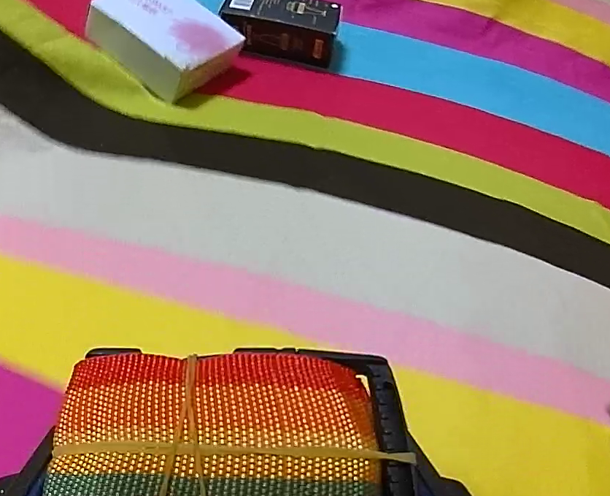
Operator: Identify the one closer to the camera: the black box at 282,23 or the white box at 162,31.
Options: the black box | the white box
Robot: the white box
Operator: Which is nearest the camera out of the point at 122,329 and the point at 387,246?
Options: the point at 387,246 | the point at 122,329
Robot: the point at 122,329
Operator: Estimate the camera's range to the point at 434,321.
Options: 24 cm | 34 cm | 17 cm
Robot: 17 cm
Operator: camera to the point at 257,305 distance pls
Options: 16 cm | 23 cm | 34 cm | 11 cm
Robot: 16 cm
Operator: Tell me the distance from the viewpoint to the point at 444,291.
Options: 9 cm | 18 cm | 4 cm | 2 cm
Robot: 18 cm
Operator: quick q: the point at 282,21 under 20 cm from the cam?
Options: No | Yes
Robot: No
Operator: How far away does the point at 352,174 sit from the point where this was shot?
Options: 86 cm | 165 cm | 24 cm | 45 cm
Robot: 24 cm
